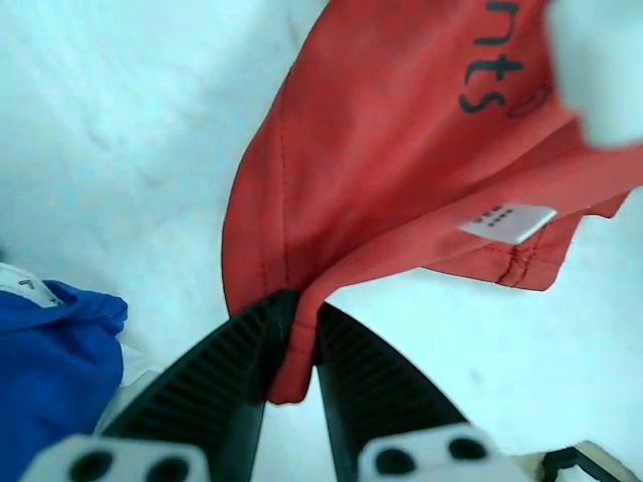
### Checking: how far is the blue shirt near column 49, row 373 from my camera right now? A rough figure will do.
Approximately 17 centimeters

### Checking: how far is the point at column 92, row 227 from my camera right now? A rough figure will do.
Approximately 19 centimeters

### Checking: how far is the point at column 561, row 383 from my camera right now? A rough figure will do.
Approximately 21 centimeters

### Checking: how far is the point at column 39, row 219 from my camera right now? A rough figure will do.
Approximately 19 centimeters

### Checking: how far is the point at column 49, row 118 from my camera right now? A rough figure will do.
Approximately 18 centimeters

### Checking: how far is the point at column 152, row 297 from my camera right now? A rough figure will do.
Approximately 20 centimeters

